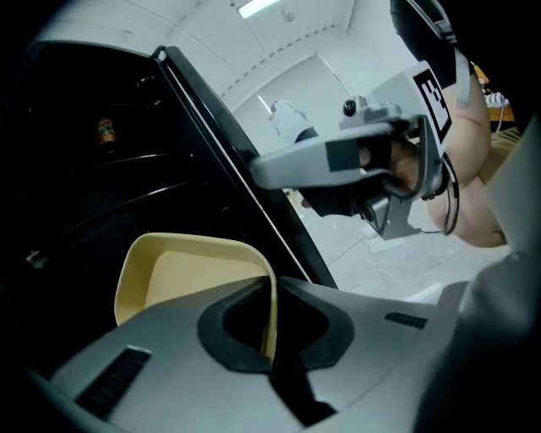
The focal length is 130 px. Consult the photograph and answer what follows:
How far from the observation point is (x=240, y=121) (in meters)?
2.995

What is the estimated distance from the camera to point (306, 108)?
2557mm

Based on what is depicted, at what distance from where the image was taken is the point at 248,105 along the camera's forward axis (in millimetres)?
2747

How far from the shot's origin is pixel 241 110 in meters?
2.835

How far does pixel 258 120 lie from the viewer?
2.923 meters

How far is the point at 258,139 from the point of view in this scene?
316.8 cm

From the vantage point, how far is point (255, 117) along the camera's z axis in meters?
2.885
